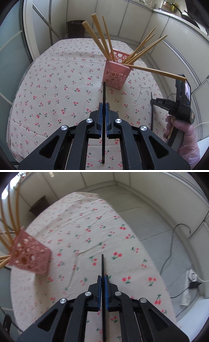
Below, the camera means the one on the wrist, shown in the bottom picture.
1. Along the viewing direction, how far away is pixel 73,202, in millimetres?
About 236 mm
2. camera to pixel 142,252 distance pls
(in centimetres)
About 13.1 cm
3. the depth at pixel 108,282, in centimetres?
About 9.8 cm
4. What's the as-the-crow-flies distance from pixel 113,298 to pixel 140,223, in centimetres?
About 53.8 cm
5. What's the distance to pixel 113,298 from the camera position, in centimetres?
About 7.5 cm
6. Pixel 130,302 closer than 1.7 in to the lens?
No
